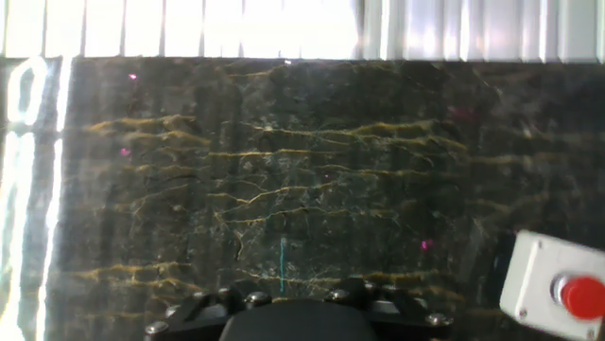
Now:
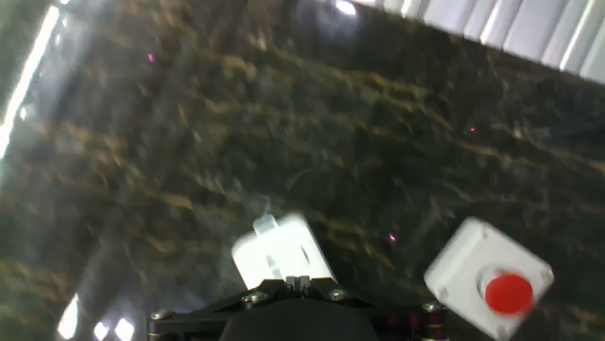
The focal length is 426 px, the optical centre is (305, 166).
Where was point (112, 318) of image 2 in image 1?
out of view
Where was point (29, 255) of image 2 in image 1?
out of view
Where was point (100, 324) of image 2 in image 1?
out of view
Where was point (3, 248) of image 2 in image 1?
out of view
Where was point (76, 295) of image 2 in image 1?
out of view
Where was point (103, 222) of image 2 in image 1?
out of view
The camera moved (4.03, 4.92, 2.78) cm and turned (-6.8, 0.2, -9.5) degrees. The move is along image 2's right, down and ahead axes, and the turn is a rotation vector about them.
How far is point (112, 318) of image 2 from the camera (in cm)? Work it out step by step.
In image 1: out of view, so can't triangulate
Depth ≈ 41.2 cm
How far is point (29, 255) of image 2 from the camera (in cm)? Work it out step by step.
In image 1: out of view, so can't triangulate
Depth ≈ 41.1 cm
